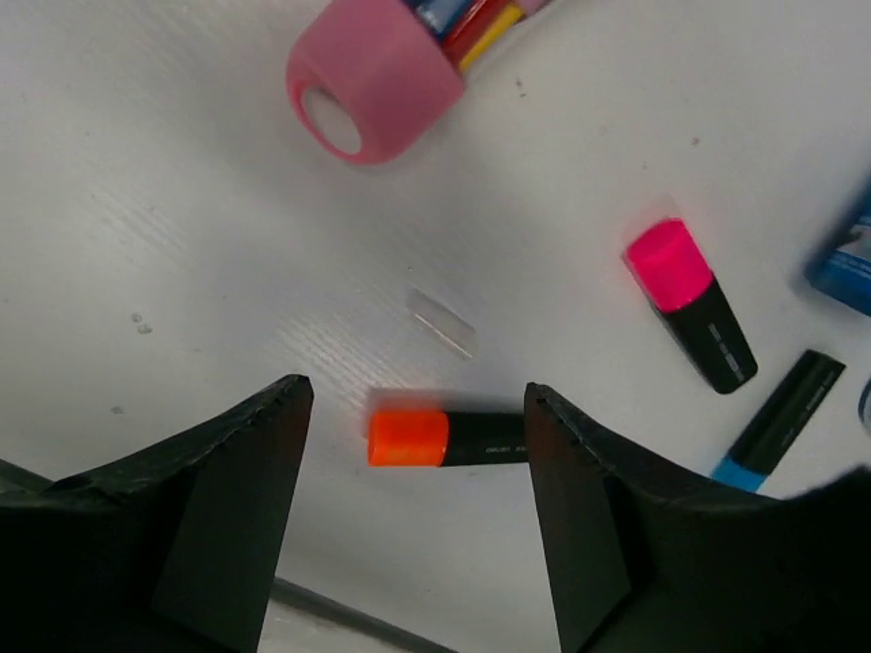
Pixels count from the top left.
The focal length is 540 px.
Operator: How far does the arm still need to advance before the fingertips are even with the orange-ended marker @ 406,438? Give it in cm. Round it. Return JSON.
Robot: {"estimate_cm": 3}
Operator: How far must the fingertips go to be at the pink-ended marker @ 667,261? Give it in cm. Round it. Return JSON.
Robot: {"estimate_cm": 13}
